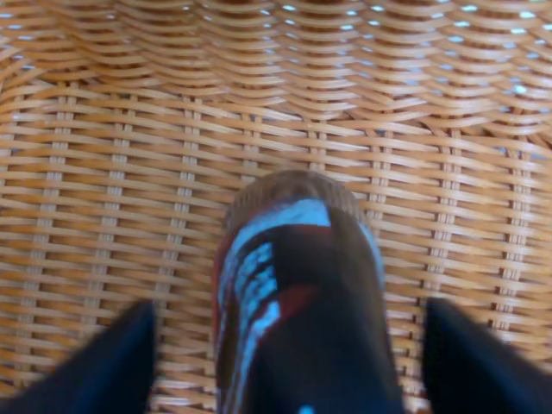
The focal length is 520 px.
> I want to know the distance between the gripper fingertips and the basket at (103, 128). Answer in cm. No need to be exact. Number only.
11
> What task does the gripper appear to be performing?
The gripper appears to be reaching toward or positioning itself around a dark, glossy object.
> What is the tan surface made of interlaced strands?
A woven wicker surface
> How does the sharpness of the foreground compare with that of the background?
The foreground is blurred, whereas the background is in sharper focus.
